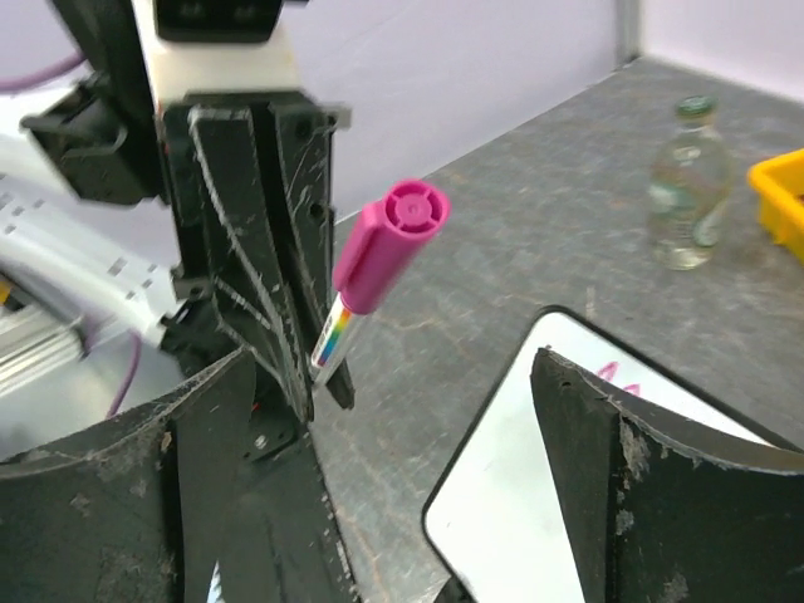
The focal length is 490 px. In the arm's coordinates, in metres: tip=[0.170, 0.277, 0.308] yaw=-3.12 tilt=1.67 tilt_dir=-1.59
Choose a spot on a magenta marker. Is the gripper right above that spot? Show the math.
Magenta marker: at (400, 222)
Where the gripper would land: (392, 362)
Gap right in the picture ≈ 0.021 m
Gap up in the picture ≈ -0.010 m, after correcting for the viewing angle (in raw pixels, the point is above the landing spot)
Picture right, in the arm's axes = (cos(yaw), sin(yaw)) = (cos(-3.12), sin(-3.12)) = (-1.000, -0.022)
Picture up, in the arm's axes = (-sin(yaw), cos(yaw)) = (0.022, -1.000)
Move = gap right · picture right + gap up · picture up = 0.021 · (-1.000, -0.022) + (-0.010) · (0.022, -1.000) = (-0.021, 0.010) m
Target = tip + move = (0.170, 0.277) + (-0.021, 0.010) = (0.149, 0.287) m
Length of the move = √((-0.021)² + 0.010²) = 0.023 m
Lined up (within 0.02 m)? 0.023 ≥ 0.02, so no
